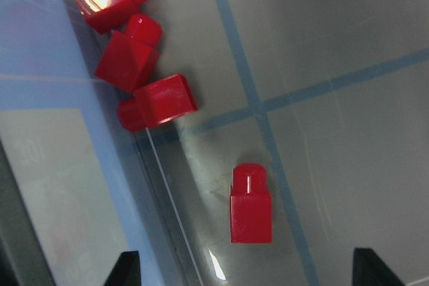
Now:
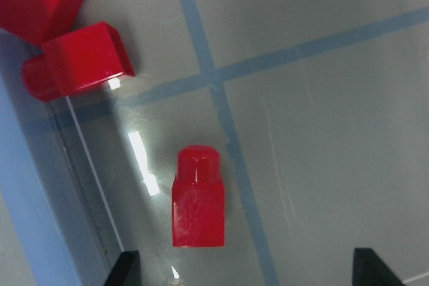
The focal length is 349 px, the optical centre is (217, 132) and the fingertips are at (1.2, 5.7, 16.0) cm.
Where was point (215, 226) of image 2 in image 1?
[264, 227]
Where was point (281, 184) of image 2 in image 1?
[317, 194]
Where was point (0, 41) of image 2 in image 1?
[100, 88]
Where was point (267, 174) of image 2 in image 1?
[305, 186]
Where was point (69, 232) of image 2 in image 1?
[150, 232]
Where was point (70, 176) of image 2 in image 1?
[148, 189]
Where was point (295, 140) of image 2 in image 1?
[328, 158]
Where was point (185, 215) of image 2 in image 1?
[240, 218]
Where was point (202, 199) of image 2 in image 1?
[253, 206]
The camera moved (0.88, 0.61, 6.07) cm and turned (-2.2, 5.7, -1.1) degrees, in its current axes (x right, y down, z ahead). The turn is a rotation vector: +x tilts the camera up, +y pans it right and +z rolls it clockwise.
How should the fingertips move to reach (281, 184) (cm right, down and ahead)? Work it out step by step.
Same point in image 1: (317, 194)
Lens distortion: small
Without the rotation = (317, 194) rotated by (2.2, -5.7, 1.1) degrees = (279, 181)
Disparity in y = 181 - 184 = -3 px, too small to triangulate
Depth: about 24.4 cm
Right of the camera = (x - centre x) * depth / focal length = (281 - 217) * 24.4 / 349 = 4.5 cm
Down from the camera = (y - centre y) * depth / focal length = (184 - 132) * 24.4 / 349 = 3.6 cm
From the fingertips = (right, down, depth) - fingertips = (4.5, 3.6, 24.4) - (1.2, 5.7, 16.0) = (3.3, -2.1, 8.4) cm
Between the fingers? no
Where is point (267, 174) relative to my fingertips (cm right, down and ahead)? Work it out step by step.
Same point in image 1: (305, 186)
Lens distortion: small
Without the rotation = (305, 186) rotated by (2.2, -5.7, 1.1) degrees = (268, 173)
Disparity in x = 268 - 267 = 1 px, too small to triangulate
Depth: about 24.2 cm
Right of the camera = (x - centre x) * depth / focal length = (267 - 217) * 24.2 / 349 = 3.5 cm
Down from the camera = (y - centre y) * depth / focal length = (174 - 132) * 24.2 / 349 = 2.9 cm
From the fingertips = (right, down, depth) - fingertips = (3.5, 2.9, 24.2) - (1.2, 5.7, 16.0) = (2.3, -2.8, 8.2) cm
Between the fingers? no
